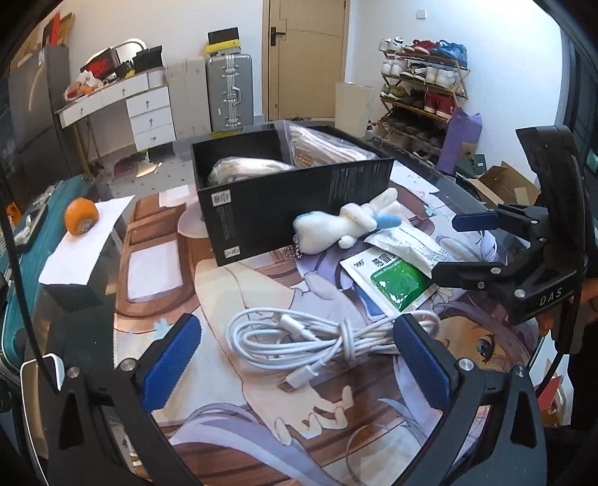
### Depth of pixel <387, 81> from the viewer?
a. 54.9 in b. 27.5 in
a

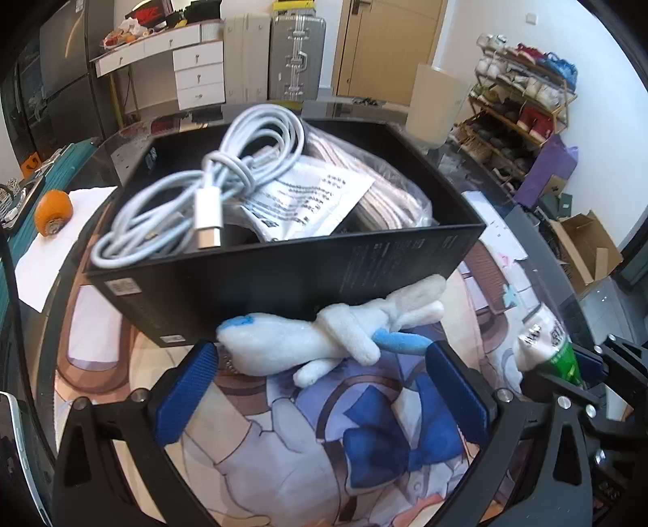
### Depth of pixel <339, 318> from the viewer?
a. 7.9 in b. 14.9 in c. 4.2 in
c

